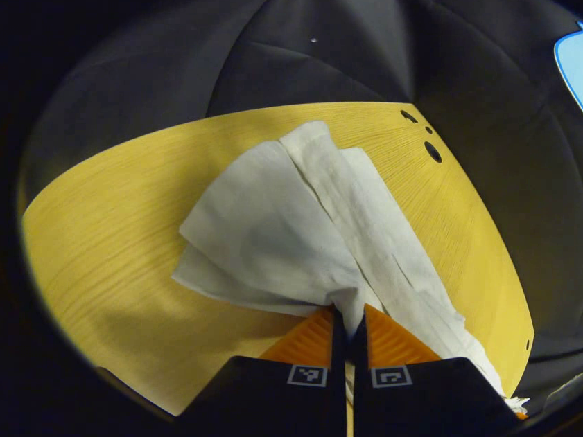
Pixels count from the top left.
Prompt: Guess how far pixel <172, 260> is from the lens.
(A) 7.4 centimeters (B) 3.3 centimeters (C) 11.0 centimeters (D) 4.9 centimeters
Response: C

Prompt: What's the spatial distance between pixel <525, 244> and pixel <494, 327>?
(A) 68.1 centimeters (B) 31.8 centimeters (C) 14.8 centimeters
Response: B

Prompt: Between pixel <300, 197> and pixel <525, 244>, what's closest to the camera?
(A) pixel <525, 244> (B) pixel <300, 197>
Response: B

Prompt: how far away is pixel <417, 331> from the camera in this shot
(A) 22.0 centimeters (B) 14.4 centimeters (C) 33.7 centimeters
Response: B

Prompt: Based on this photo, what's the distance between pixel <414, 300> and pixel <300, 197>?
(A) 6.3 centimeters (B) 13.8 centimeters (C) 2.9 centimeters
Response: B

